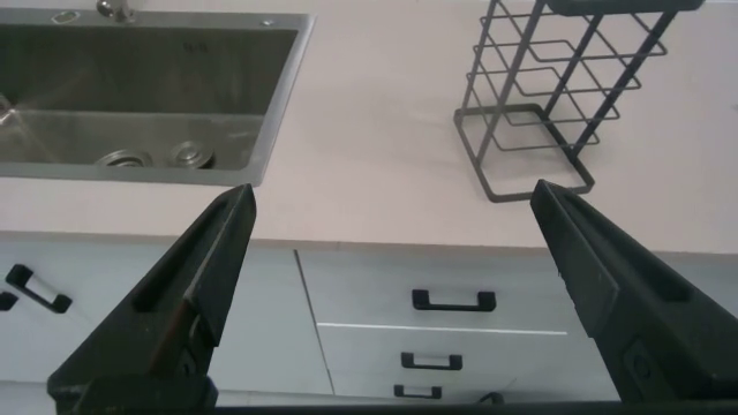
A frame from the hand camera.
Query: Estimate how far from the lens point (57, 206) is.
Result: approx. 0.346 m
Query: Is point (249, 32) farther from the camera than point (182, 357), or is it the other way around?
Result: point (249, 32)
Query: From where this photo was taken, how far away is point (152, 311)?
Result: approx. 0.080 m
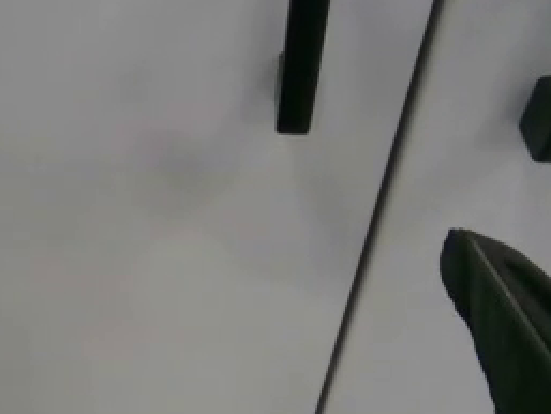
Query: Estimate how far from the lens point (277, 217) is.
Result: approx. 0.289 m
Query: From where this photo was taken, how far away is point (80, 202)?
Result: approx. 0.281 m
